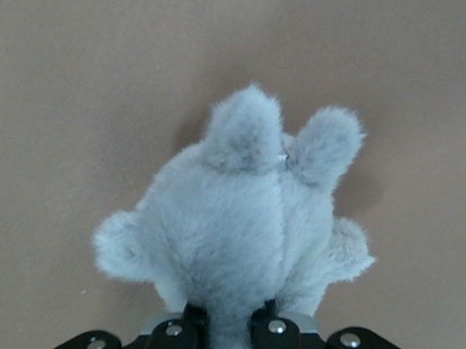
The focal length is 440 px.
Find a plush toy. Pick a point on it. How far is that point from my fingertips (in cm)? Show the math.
Where the fingertips would meet: pixel (235, 293), depth ≈ 16.4 cm
Plush toy: pixel (233, 229), depth ≈ 12.2 cm
Ahead = object depth − fingertip depth = 12.2 − 16.4 = -4.2 cm
Right of the fingertips ≈ 0.2 cm
Down from the fingertips ≈ -3.3 cm
Total distance = √(ahead² + right² + down²) = √((-4.2)² + 0.2² + (-3.3)²) = 5.3 cm
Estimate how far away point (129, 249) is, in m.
0.132
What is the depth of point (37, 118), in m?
0.196
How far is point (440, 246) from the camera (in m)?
0.221
